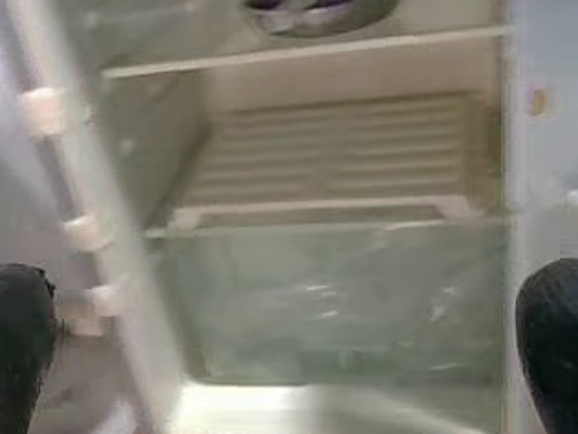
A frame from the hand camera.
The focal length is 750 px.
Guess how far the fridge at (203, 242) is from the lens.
It's 790 millimeters away.
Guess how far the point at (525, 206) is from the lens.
It's 462 millimeters away.
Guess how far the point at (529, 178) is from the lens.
It's 453 millimeters away.
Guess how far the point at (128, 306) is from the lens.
It's 756 millimeters away.
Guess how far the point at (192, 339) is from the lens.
It's 860 millimeters away.
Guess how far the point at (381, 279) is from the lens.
It's 778 millimeters away.
